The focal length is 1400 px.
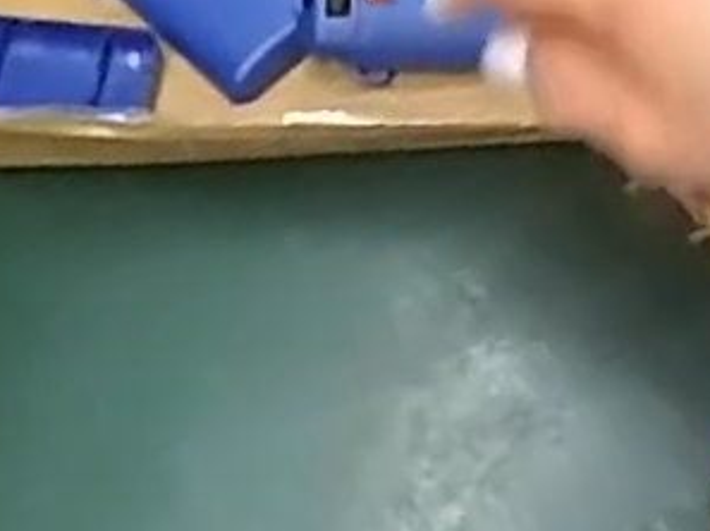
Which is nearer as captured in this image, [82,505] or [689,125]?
[689,125]

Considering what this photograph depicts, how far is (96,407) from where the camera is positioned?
42.9 cm

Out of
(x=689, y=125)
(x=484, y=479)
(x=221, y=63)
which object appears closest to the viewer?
(x=689, y=125)

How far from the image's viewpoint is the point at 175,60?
0.462m

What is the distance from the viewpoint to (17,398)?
0.433 m

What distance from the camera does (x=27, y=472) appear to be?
1.395 ft

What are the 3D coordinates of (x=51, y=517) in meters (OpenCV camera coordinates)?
(-0.087, 0.072, 0.420)

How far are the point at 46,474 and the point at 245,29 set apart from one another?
14.9 centimetres

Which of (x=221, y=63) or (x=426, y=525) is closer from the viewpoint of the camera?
(x=426, y=525)

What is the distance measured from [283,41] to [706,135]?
0.186 meters

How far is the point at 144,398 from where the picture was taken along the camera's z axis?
42.7cm

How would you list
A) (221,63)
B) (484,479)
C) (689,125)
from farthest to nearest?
(221,63) > (484,479) > (689,125)

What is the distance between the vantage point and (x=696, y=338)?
0.410 metres

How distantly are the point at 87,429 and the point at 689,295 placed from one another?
184mm

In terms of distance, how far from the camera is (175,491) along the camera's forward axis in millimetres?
418

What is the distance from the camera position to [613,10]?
28.7 centimetres

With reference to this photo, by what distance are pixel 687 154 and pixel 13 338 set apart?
0.228m

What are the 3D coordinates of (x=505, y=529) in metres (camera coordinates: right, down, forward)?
(0.042, 0.073, 0.393)

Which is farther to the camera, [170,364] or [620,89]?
[170,364]

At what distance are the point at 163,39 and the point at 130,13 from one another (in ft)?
0.058

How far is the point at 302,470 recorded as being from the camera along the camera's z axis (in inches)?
16.22

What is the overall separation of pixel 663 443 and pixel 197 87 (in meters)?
0.186

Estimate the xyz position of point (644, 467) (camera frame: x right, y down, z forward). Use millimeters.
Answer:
(82, 57, 396)
